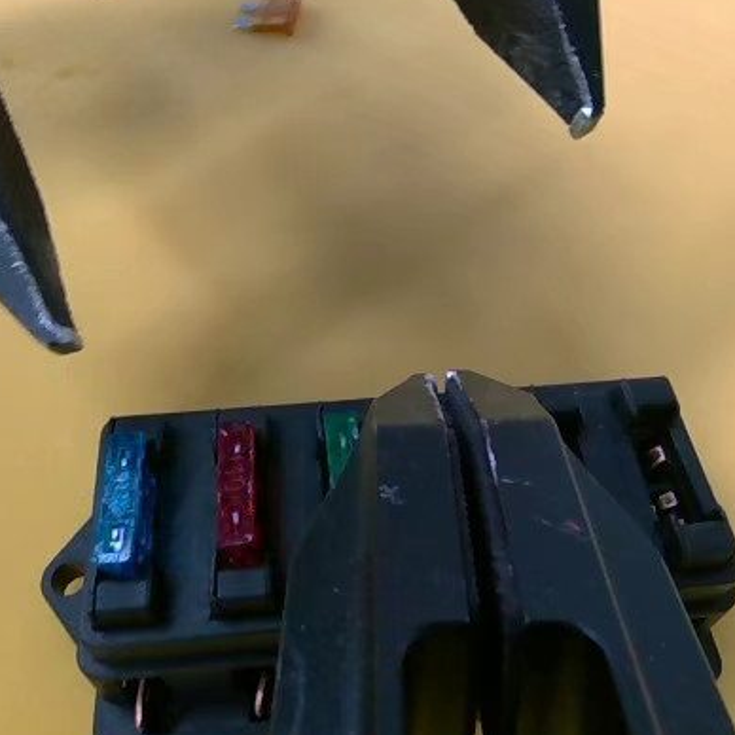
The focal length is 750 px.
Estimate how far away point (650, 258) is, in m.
0.165
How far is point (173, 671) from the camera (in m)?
0.099
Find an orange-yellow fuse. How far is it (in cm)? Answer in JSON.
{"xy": [269, 14], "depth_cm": 21.4}
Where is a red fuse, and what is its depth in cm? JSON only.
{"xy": [239, 535], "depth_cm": 10.0}
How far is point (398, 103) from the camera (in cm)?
19.3
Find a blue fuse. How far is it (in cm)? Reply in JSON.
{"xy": [125, 499], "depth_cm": 10.4}
